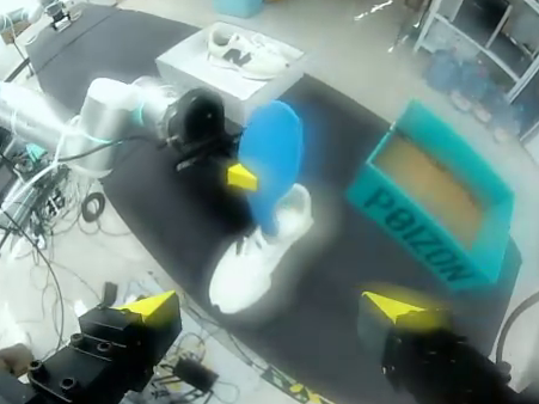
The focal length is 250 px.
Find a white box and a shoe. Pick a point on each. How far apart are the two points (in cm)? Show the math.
White box: at (245, 99), depth ~ 57.0 cm
Shoe: at (242, 279), depth ~ 45.4 cm
Offset across the image ~ 39.1 cm
Depth offset = 57.0 - 45.4 = 11.6 cm
Distance = sqrt(offset across the image**2 + depth offset**2) = sqrt(39.1**2 + 11.6**2) = 40.8 cm
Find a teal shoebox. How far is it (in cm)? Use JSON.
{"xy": [426, 187], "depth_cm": 60.4}
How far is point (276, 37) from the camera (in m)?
2.03
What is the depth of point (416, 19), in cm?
226.5
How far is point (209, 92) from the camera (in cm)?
32.6
